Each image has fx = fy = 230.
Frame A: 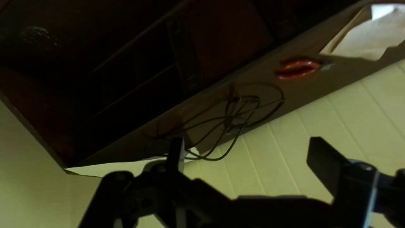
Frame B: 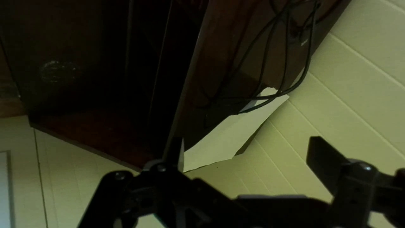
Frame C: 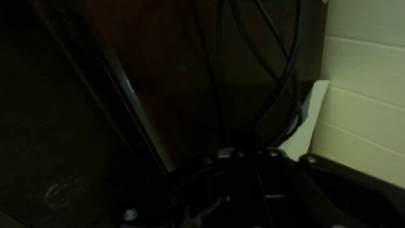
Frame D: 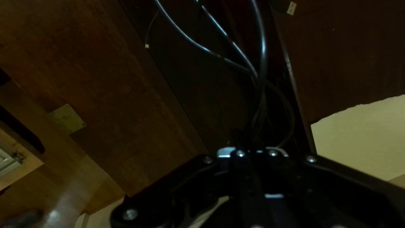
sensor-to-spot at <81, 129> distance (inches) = 26.3
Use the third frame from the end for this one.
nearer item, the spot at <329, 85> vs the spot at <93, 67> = spot at <329, 85>
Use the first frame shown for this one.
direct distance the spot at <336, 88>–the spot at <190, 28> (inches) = 15.0
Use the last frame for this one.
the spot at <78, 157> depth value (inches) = 59.5
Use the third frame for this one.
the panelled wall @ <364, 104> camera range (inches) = 13.4
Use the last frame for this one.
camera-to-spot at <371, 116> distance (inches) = 20.2
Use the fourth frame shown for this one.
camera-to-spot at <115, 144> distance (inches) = 28.0
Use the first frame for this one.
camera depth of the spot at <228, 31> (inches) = 18.3
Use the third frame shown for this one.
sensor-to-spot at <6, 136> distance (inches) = 13.9
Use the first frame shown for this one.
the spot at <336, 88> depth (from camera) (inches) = 22.5
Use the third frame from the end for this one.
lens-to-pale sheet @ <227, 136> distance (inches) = 21.5
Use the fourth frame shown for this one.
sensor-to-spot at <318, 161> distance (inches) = 4.7
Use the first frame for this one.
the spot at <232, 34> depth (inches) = 18.0
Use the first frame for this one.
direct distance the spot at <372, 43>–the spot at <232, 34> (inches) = 10.5
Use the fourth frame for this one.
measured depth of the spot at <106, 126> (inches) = 26.6
